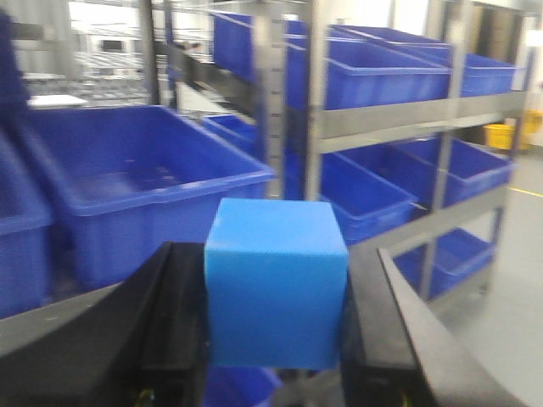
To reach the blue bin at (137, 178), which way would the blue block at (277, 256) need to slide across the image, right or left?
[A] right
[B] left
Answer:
[B] left
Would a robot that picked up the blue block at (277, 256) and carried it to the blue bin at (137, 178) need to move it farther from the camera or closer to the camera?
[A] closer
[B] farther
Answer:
[B] farther
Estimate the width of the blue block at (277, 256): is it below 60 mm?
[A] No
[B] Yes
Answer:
[B] Yes
